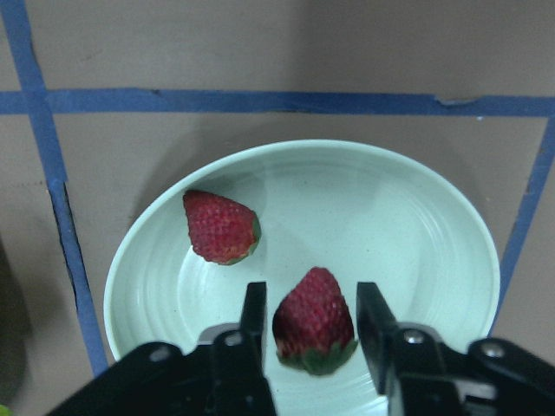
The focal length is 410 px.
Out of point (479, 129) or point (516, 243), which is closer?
point (479, 129)

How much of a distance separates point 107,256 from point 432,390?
17.5 cm

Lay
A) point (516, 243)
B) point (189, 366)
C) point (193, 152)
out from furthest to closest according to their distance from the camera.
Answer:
point (516, 243) > point (193, 152) > point (189, 366)

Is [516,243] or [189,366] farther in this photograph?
[516,243]

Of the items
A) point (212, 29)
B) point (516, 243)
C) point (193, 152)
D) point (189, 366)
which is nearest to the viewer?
point (189, 366)

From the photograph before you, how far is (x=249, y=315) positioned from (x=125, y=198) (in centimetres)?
10.1

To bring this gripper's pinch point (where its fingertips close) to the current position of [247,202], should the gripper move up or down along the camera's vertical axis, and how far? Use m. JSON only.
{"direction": "up", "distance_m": 0.041}

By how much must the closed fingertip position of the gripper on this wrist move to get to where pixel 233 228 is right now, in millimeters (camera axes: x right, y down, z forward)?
(-33, -29, 13)

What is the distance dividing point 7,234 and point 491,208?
0.805ft

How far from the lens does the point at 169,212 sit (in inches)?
6.99

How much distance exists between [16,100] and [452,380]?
0.189 m

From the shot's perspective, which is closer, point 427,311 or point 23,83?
point 23,83

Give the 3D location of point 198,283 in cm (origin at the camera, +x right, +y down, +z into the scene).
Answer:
(-4.5, 4.0, 20.9)

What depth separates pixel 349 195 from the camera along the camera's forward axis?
192mm

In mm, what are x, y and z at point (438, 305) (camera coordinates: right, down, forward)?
(86, 55, 226)

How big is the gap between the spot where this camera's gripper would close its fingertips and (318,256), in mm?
52

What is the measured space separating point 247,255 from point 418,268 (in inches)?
3.76

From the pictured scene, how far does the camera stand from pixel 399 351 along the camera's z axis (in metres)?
0.104

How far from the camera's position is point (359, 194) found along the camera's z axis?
0.191 metres

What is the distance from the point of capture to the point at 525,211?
0.217 meters

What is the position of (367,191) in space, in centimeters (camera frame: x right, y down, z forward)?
(3.9, -0.7, 19.0)

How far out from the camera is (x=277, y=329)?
0.147 metres

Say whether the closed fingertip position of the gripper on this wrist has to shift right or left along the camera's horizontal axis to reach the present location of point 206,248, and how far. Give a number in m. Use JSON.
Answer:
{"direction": "left", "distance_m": 0.045}

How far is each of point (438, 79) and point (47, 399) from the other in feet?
0.948

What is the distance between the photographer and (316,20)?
165 mm

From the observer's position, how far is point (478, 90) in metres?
0.184

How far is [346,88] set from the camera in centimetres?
17.9
